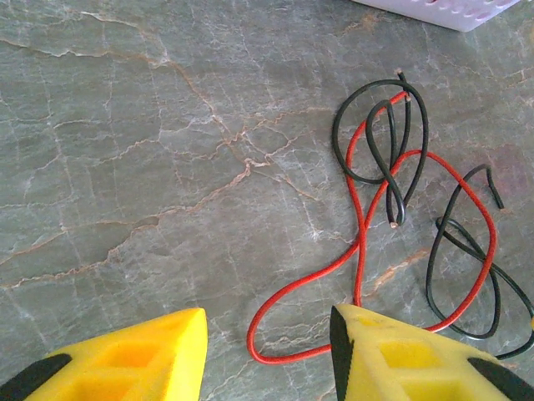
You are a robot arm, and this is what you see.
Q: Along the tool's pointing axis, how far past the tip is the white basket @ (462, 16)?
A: Around 8.9 in to go.
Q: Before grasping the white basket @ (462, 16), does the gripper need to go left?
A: No.
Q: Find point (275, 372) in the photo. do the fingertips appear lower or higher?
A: The fingertips are higher in the photo.
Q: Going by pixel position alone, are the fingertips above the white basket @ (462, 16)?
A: No.
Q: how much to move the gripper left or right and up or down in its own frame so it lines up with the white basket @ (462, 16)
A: Move the gripper 6.0 in right and 3.6 in up.
